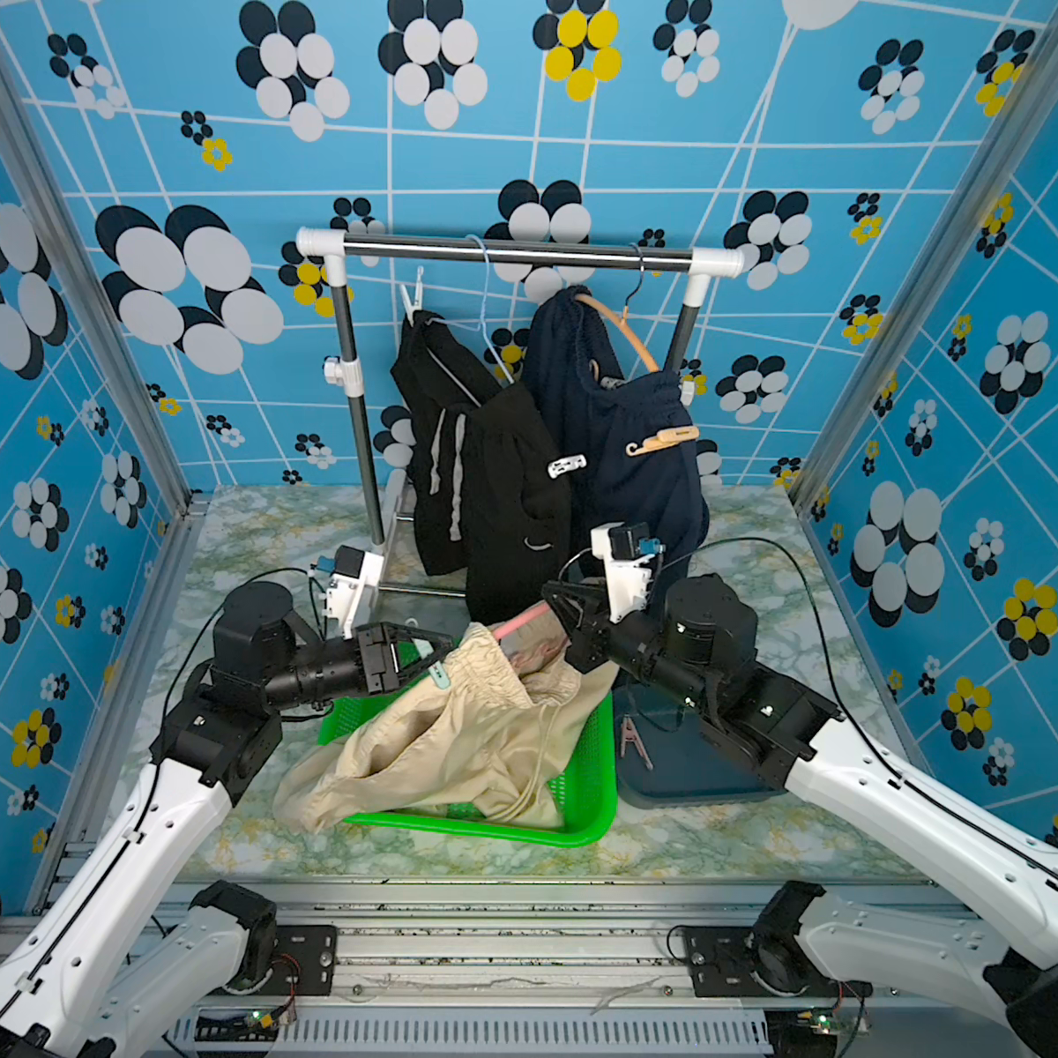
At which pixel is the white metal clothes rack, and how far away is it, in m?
(344, 370), 0.824 m
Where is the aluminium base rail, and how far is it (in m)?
(426, 970), 0.758 m
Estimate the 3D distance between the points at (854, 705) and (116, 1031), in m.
0.98
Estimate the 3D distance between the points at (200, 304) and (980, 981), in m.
1.14
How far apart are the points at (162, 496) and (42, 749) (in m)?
0.52
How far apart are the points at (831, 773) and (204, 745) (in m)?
0.48
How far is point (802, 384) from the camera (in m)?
1.08
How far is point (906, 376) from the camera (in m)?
0.98
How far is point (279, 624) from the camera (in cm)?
53.6
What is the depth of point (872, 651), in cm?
107.3
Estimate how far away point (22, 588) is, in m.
0.83
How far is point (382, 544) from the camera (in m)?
1.08
